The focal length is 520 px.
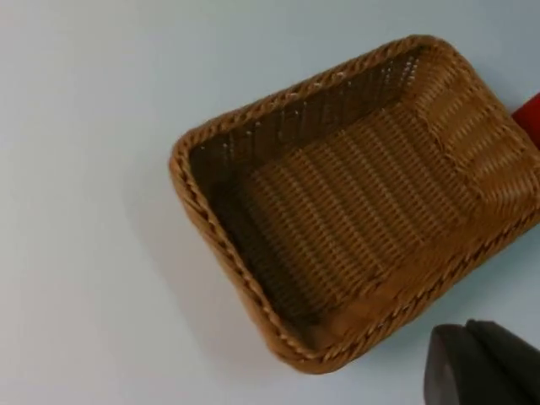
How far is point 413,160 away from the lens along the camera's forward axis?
18.92 inches

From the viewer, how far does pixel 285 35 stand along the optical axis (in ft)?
1.661

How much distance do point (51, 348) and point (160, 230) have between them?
11.0 centimetres

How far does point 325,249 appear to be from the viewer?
427mm

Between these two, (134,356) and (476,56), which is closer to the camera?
(134,356)

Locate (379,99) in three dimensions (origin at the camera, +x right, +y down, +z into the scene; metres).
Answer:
(0.098, -0.104, 0.479)

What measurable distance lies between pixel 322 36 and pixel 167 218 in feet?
0.820

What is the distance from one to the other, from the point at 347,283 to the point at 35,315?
0.231m

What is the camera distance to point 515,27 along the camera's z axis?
1.949 ft

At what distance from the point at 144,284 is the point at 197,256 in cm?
4.4

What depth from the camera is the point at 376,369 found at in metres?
0.403

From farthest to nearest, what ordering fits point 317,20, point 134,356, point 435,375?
point 317,20 → point 134,356 → point 435,375

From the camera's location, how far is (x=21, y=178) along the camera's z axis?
1.272 ft

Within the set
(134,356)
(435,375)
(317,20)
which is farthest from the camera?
(317,20)

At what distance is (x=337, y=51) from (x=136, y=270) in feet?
0.955

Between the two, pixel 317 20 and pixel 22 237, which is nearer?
pixel 22 237

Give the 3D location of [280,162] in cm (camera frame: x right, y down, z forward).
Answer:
(0.6, -4.3, 44.7)

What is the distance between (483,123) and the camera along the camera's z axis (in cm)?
46.1

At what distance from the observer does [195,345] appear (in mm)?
373

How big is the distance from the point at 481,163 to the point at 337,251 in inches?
6.45

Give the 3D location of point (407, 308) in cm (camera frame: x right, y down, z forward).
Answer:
(9.1, 6.5, 35.2)

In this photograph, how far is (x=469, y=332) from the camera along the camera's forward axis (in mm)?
113

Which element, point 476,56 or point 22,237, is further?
point 476,56
